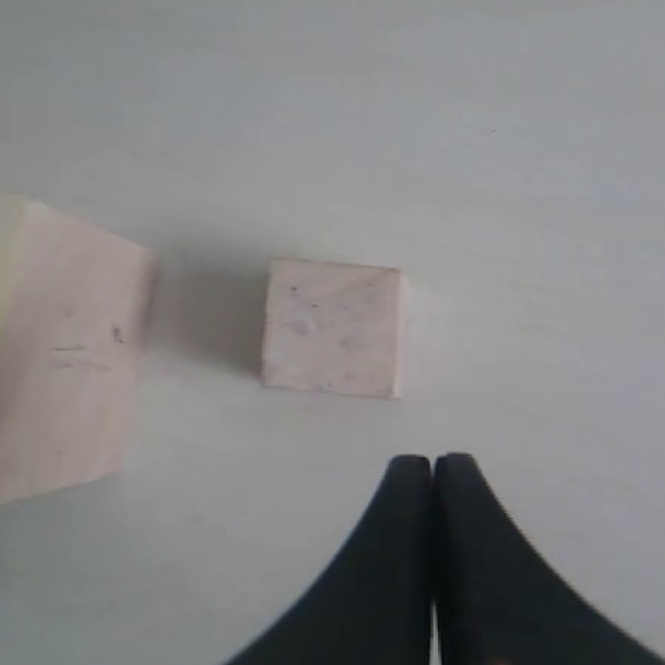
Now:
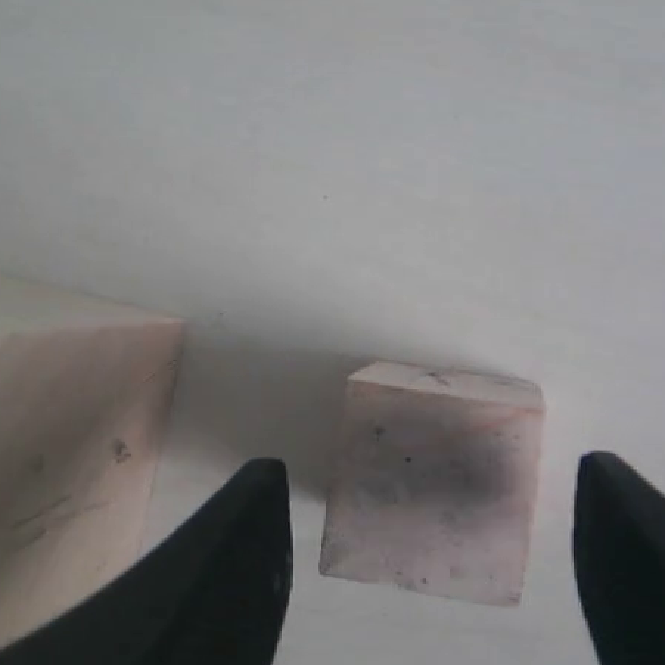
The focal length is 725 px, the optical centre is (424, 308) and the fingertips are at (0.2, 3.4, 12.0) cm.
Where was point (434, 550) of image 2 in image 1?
[334, 364]
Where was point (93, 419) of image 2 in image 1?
[101, 298]
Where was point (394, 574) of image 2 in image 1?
[310, 382]
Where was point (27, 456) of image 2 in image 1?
[61, 303]
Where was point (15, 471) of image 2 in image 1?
[54, 308]
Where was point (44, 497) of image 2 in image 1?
[71, 339]
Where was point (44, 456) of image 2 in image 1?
[72, 308]
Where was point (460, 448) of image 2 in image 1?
[348, 296]
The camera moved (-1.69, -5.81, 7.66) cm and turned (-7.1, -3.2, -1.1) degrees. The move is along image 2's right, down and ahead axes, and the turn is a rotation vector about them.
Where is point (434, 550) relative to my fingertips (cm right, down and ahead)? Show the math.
Same point in image 1: (334, 364)
Lens distortion: small
With the camera's turn undone = (334, 364) rotated by (7.1, 3.2, 1.1) degrees = (375, 273)
Disparity in y = 273 - 550 = -277 px
Pixels from centre = 273 - 308 = -35 px
Depth = (focal length * move down - pixels from centre * move ahead) / disparity = (725 * (-5.81) - (-35) * 7.66) / (-277) = (-4212.25 - (-268.1)) / (-277) = -3944.15 / (-277) = 14.2 cm
Right of the camera = (x - centre x) * depth / focal length = (434 - 424) * 14.2 / 725 = 0.2 cm
Down from the camera = (y - centre y) * depth / focal length = (550 - 308) * 14.2 / 725 = 4.7 cm
From the fingertips = (right, down, depth) - fingertips = (0.2, 4.7, 14.2) - (0.2, 3.4, 12.0) = (0.0, 1.3, 2.2) cm
Would the fingertips close on that exact spot? no
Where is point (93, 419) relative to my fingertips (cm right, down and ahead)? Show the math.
Same point in image 1: (101, 298)
Lens distortion: small
With the camera's turn undone = (101, 298) rotated by (7.1, 3.2, 1.1) degrees = (147, 203)
Disparity in y = 203 - 419 = -216 px
Pixels from centre = 203 - 308 = -105 px
Depth = (focal length * move down - pixels from centre * move ahead) / disparity = (725 * (-5.81) - (-105) * 7.66) / (-216) = (-4212.25 - (-804.3)) / (-216) = -3407.95 / (-216) = 15.8 cm
Right of the camera = (x - centre x) * depth / focal length = (93 - 424) * 15.8 / 725 = -7.2 cm
Down from the camera = (y - centre y) * depth / focal length = (419 - 308) * 15.8 / 725 = 2.4 cm
From the fingertips = (right, down, depth) - fingertips = (-7.2, 2.4, 15.8) - (0.2, 3.4, 12.0) = (-7.4, -1.0, 3.8) cm
Would the fingertips close on that exact spot? no
